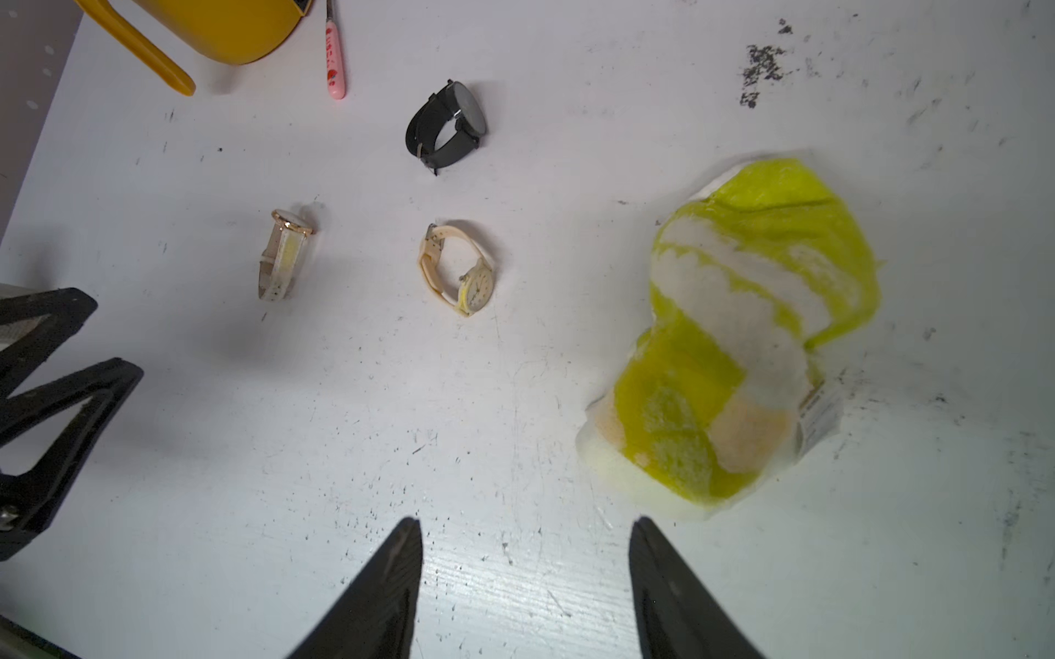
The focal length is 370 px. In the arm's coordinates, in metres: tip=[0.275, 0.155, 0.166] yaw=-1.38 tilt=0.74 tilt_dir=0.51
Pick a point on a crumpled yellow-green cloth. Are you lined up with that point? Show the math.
Crumpled yellow-green cloth: at (735, 342)
Going straight down, the gripper lands at: (592, 466)
Offset right in the picture ≈ 0.064 m
Offset up in the picture ≈ 0.053 m
Picture right, in the arm's axes = (cos(yaw), sin(yaw)) = (cos(-1.38), sin(-1.38)) = (0.190, -0.982)
Picture up, in the arm's axes = (-sin(yaw), cos(yaw)) = (0.982, 0.190)
Move = offset right × picture right + offset up × picture up = 0.064 × (0.190, -0.982) + 0.053 × (0.982, 0.190) = (0.064, -0.053) m
Goal = tip + move = (0.275, 0.155) + (0.064, -0.053) = (0.339, 0.102) m
Distance to move = √(0.064² + (-0.053)²) = 0.083 m
Lined up (within 0.02 m)? 0.083 ≥ 0.02, so no
